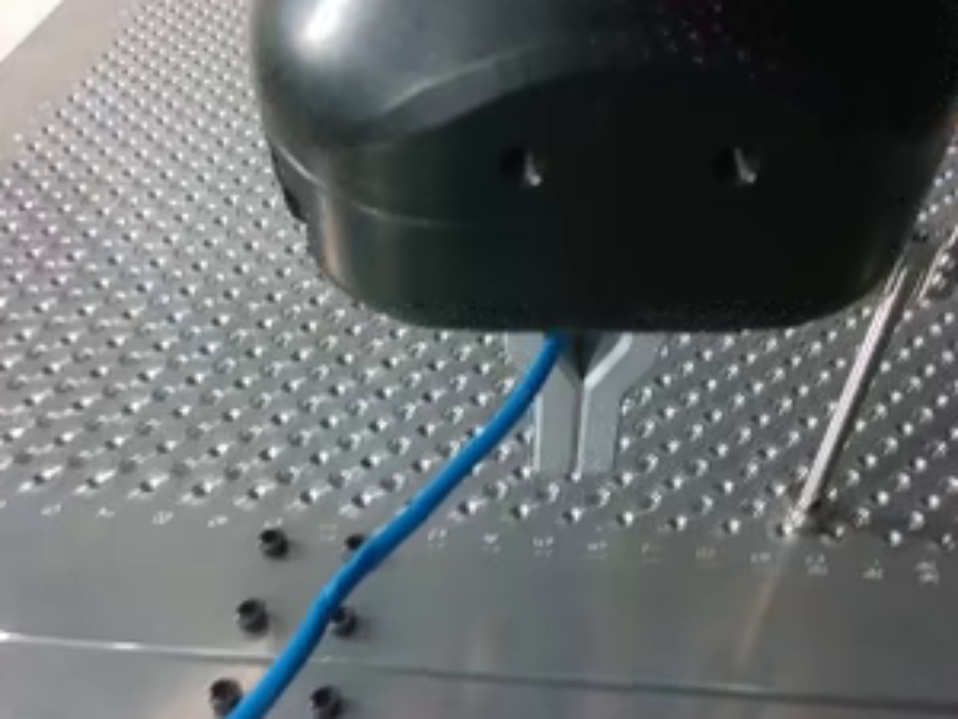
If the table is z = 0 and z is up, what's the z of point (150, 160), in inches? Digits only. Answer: 0.0
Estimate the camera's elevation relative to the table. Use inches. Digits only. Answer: 11.0
